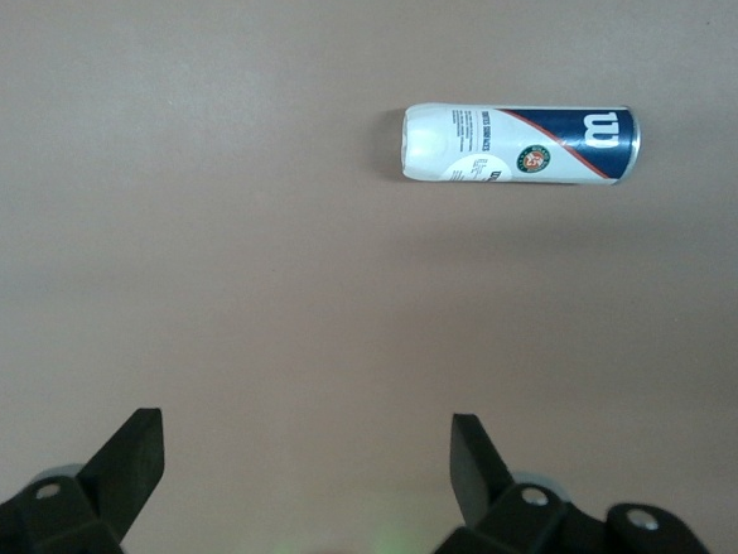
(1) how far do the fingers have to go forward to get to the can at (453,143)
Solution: 30.2 centimetres.
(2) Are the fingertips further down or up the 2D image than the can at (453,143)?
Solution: Down.
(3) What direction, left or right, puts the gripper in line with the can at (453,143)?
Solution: Right.
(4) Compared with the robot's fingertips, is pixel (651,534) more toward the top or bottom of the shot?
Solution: Bottom.
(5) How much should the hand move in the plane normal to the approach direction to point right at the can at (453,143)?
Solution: Right: 11.7 centimetres and up: 14.1 centimetres.
